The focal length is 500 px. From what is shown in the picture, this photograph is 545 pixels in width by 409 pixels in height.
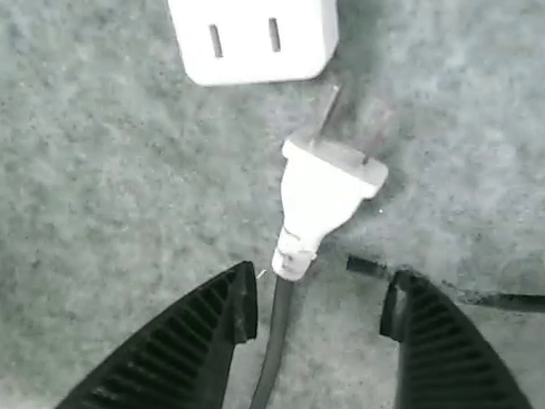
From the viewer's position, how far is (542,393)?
14.8 centimetres

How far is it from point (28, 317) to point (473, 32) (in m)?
0.172

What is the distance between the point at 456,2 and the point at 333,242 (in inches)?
2.67

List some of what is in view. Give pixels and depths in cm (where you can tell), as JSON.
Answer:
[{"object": "two-prong plug", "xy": [327, 192], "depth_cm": 12.0}, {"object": "outlet socket", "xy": [247, 3], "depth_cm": 9.4}, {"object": "cord", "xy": [270, 354]}]

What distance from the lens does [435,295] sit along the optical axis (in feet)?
0.374

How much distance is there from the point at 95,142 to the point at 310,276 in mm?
72

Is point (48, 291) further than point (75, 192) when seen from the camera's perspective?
Yes

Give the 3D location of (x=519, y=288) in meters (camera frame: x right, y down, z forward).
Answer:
(0.066, 0.022, 0.132)

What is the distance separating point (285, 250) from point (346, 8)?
0.063 m

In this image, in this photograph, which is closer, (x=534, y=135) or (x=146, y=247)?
(x=534, y=135)

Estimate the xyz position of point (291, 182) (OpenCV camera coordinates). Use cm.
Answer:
(0.5, -0.5, 12.3)

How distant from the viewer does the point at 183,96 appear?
129 mm

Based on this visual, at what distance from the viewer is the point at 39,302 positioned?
181mm

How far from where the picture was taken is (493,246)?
128mm

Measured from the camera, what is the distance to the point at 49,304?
0.181 metres

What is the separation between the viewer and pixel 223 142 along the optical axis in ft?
0.436

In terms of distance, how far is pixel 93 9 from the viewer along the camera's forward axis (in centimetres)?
12.4

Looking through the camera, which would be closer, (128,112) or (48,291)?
(128,112)
